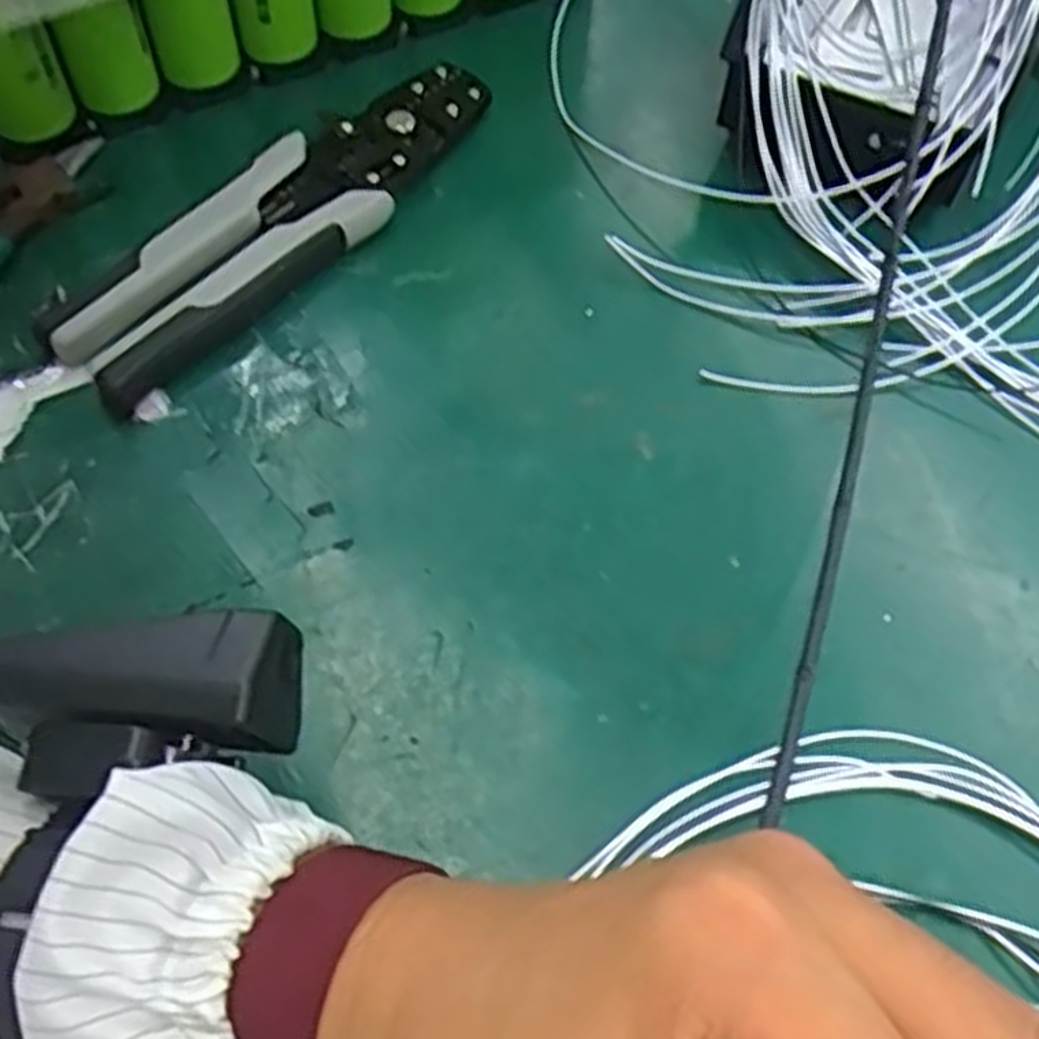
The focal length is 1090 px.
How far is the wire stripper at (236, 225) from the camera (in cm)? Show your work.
Edge pixels: (80, 366), (475, 77)
Real size ~ 18.8 cm
Size in pixels = sqrt((475 - 80)**2 + (366 - 77)**2) = 489 px
Distance = focal length * real size / size in pixels = 1090 * 18.8 / 489 = 41.9 cm
